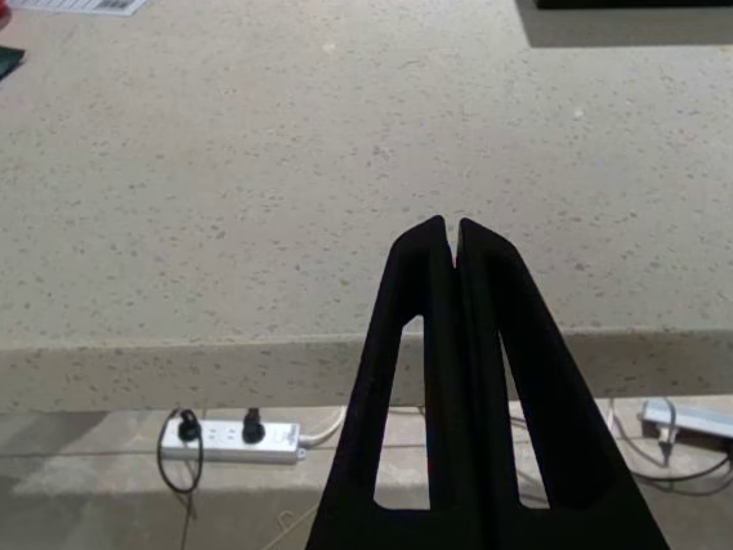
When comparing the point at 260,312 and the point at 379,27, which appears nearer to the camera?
the point at 260,312

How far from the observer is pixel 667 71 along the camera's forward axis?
479 millimetres

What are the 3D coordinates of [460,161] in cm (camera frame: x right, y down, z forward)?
(4.7, -5.5, 41.1)

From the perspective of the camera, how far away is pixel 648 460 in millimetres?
1331

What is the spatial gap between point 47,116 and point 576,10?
0.327 m

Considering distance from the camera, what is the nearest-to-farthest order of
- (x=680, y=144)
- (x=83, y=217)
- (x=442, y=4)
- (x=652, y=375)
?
(x=652, y=375), (x=83, y=217), (x=680, y=144), (x=442, y=4)

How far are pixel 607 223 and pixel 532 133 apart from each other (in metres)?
0.082

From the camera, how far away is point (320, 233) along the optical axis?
0.362 m

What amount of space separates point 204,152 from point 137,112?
0.179 ft

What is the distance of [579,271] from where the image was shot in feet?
1.127

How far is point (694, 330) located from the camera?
0.312 metres

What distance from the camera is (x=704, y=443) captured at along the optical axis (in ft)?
4.445

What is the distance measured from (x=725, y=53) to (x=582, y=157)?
5.89 inches

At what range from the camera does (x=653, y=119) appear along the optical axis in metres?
0.440

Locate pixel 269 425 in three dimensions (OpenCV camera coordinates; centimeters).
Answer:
(-16.1, 25.6, 142.8)

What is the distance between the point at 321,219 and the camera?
372mm

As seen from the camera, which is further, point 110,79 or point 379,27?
point 379,27

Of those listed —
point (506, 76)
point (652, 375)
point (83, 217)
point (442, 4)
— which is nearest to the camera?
point (652, 375)

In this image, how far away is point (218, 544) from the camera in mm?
1296

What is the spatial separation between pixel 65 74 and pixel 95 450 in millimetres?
1079

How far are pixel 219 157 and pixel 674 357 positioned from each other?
228 millimetres

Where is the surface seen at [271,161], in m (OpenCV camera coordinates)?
(-0.045, -0.054, 0.408)

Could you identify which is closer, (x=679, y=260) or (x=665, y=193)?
(x=679, y=260)
